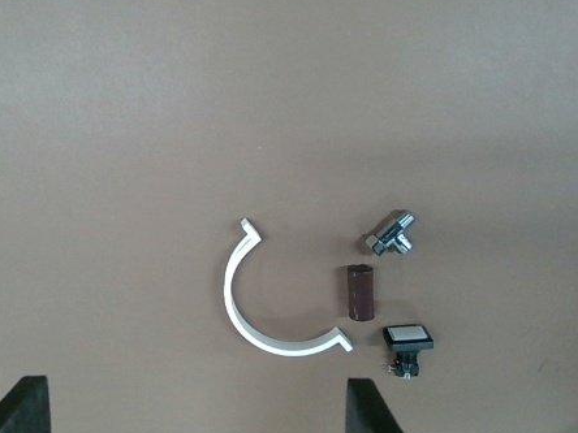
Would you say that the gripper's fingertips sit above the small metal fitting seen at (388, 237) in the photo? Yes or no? No.
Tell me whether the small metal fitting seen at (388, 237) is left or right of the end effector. right
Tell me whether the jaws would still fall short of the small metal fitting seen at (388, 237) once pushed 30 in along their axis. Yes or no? No.
